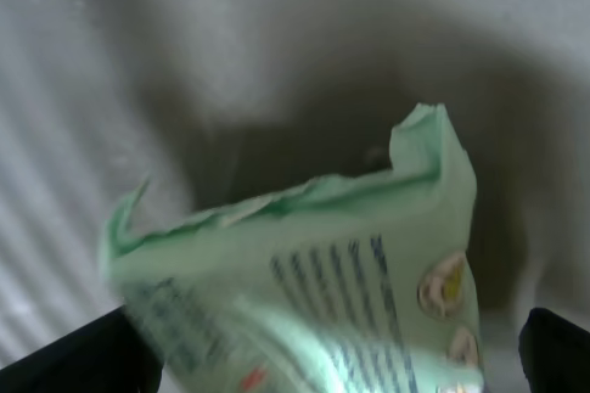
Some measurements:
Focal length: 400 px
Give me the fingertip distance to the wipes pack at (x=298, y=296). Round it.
0.03 metres
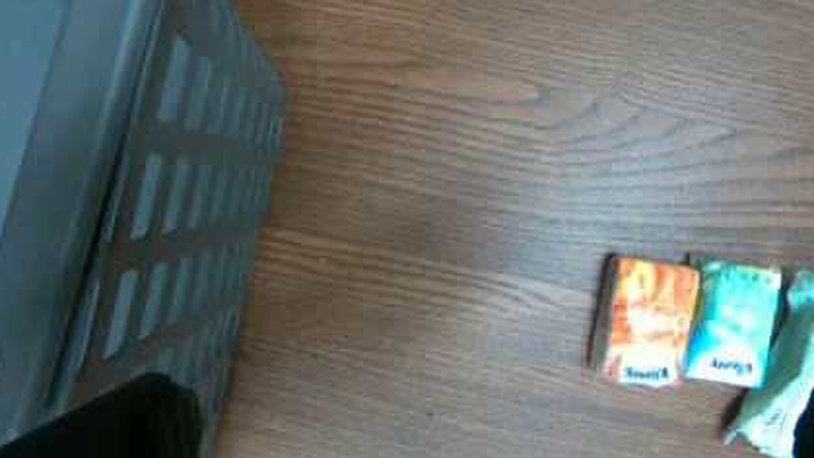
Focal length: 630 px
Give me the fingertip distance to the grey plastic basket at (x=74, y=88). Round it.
0.09 metres
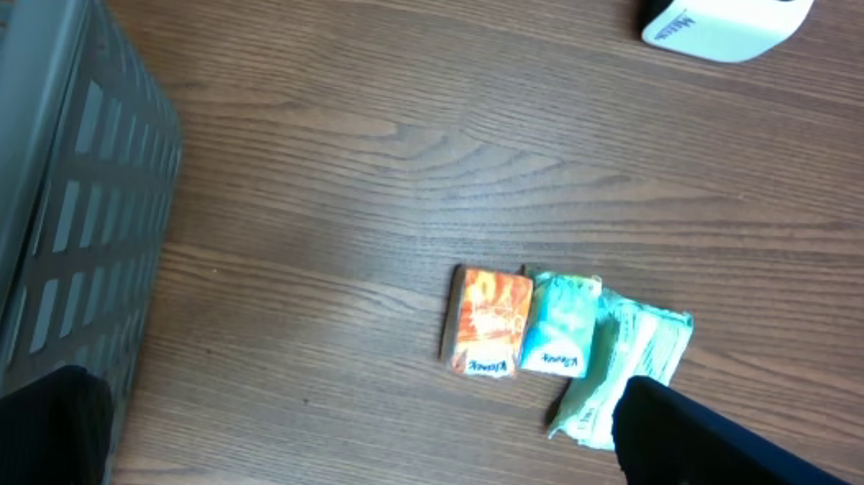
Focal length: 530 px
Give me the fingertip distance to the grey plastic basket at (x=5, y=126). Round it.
0.09 metres
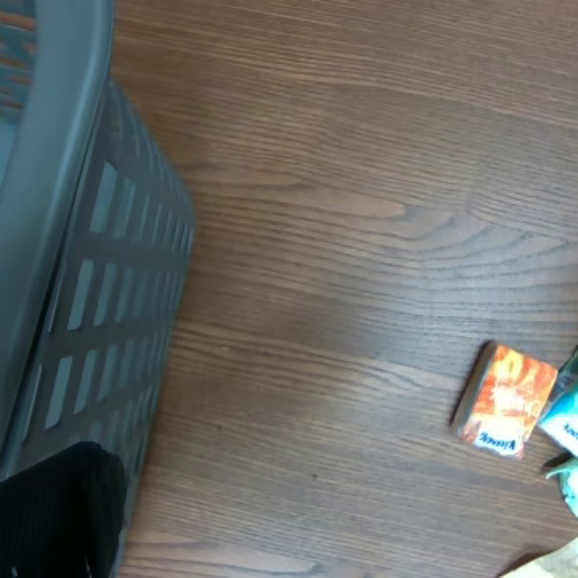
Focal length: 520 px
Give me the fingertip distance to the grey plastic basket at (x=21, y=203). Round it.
0.09 metres
